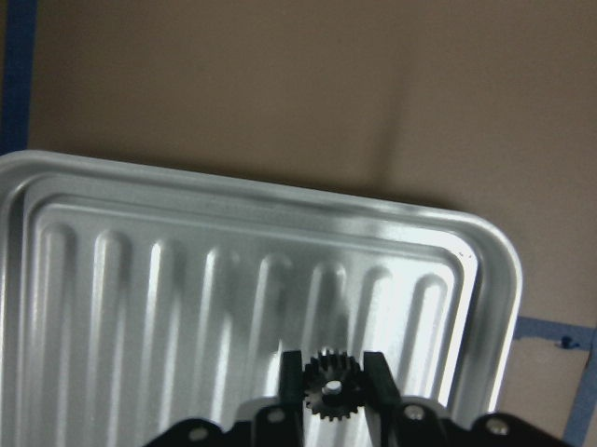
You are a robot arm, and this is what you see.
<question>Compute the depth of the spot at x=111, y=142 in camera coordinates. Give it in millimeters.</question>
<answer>159 mm, roughly.</answer>
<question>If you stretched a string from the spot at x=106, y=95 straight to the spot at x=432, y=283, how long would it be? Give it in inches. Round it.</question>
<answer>Around 6 in, point to point.</answer>
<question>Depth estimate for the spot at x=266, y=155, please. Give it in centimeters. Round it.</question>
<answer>16 cm from the camera.</answer>
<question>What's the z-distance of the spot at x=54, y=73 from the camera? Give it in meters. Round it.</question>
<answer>It's about 0.15 m away.</answer>
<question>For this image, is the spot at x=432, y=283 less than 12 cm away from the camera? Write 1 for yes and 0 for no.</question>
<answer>0</answer>
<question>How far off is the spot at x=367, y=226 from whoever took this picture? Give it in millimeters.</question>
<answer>Somewhere near 165 mm.</answer>
